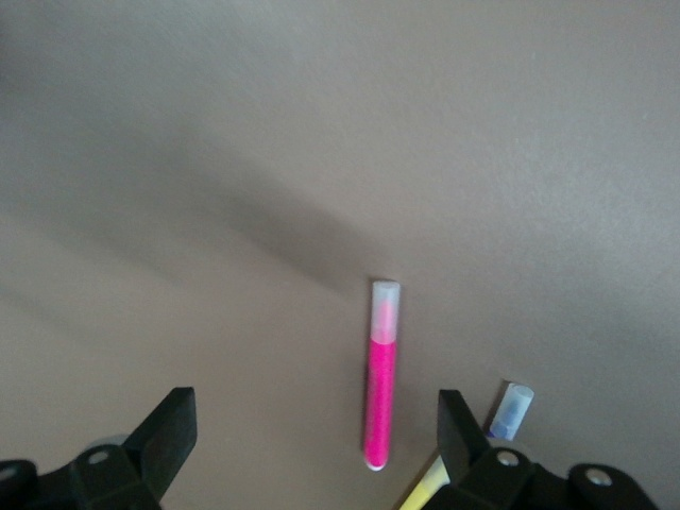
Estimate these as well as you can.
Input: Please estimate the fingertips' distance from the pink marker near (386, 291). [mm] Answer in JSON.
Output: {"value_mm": 95}
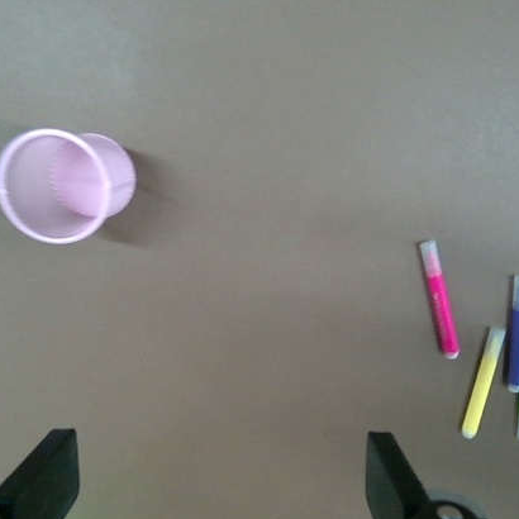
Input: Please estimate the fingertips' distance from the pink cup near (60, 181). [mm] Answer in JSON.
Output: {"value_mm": 378}
